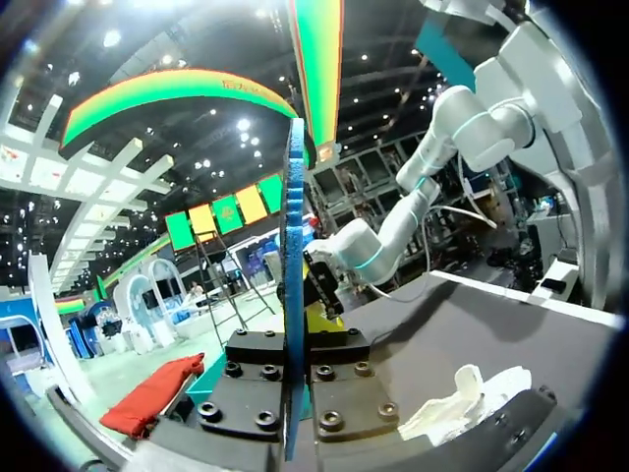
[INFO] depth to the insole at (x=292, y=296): 3.1 in.
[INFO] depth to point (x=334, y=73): 142.7 in.
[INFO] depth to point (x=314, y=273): 13.9 in.
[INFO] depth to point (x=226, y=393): 2.0 in.
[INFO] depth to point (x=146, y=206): 213.5 in.
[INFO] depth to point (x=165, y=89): 90.5 in.
